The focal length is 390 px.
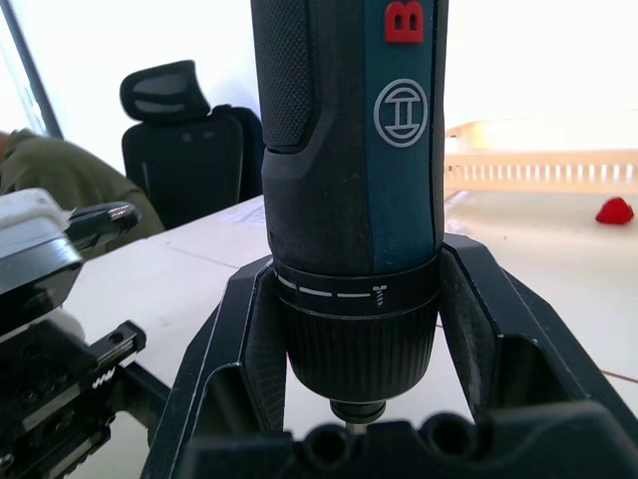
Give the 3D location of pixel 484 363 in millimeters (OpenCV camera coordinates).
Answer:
(28, 21, 65)

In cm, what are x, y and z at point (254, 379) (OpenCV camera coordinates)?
(-1.0, 2.3, 6.5)

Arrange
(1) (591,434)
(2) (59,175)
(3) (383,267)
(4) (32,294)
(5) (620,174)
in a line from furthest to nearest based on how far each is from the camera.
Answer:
1. (2) (59,175)
2. (5) (620,174)
3. (4) (32,294)
4. (3) (383,267)
5. (1) (591,434)

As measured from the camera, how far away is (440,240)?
0.266ft

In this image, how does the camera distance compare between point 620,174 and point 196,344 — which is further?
point 620,174

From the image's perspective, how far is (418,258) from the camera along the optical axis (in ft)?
0.250

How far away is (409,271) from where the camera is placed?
7.6 centimetres

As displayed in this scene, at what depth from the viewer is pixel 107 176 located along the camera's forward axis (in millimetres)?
954

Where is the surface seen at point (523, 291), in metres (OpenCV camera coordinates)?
(0.035, 0.009, 0.067)

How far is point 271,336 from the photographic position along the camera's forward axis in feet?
0.256

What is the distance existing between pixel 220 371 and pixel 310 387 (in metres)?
0.035

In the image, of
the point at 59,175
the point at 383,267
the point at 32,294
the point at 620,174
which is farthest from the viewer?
the point at 59,175

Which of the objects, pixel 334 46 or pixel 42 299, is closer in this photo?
pixel 334 46

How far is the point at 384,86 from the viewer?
0.215 ft

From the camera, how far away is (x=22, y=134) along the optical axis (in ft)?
3.102

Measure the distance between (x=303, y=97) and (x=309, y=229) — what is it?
0.077 feet

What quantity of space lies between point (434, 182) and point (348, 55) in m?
0.028

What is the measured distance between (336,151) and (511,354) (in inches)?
1.72

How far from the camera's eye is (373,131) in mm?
67

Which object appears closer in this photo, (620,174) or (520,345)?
(520,345)

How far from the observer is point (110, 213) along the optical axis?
14.4 centimetres

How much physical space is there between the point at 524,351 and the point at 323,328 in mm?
36

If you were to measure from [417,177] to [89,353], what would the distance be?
14.4cm
